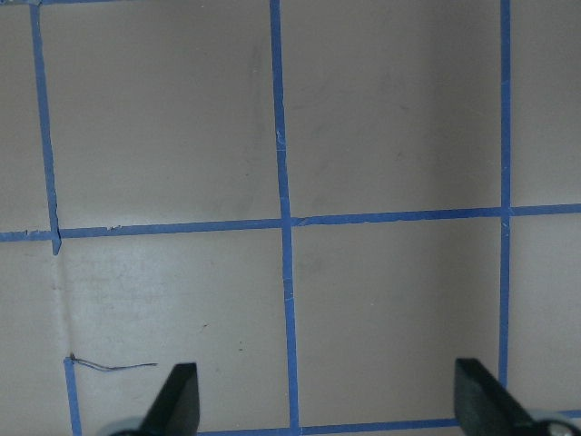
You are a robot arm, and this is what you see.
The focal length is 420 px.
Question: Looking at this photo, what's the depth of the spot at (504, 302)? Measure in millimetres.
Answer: The spot at (504, 302) appears at a camera distance of 469mm.

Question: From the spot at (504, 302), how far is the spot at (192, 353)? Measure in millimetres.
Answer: Going straight from the spot at (504, 302) to the spot at (192, 353) covers 352mm.

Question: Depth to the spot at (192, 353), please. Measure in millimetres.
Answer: The range from the camera to the spot at (192, 353) is 469mm.

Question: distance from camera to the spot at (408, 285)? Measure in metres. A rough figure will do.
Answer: The range from the camera to the spot at (408, 285) is 0.46m.

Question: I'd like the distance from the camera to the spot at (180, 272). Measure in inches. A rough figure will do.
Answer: From where the picture was taken, the spot at (180, 272) is about 18in away.

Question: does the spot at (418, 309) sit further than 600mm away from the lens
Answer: No

